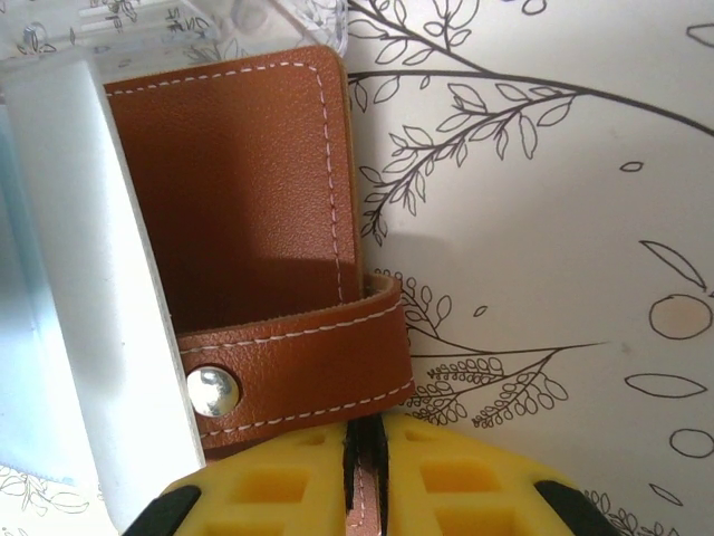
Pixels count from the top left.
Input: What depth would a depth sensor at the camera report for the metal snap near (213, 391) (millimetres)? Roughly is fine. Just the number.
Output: 72
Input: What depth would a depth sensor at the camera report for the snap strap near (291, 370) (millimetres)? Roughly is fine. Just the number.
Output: 73
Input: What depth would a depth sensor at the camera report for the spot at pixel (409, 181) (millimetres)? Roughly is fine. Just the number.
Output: 81
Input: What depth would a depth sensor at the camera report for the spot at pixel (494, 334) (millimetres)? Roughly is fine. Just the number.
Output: 82
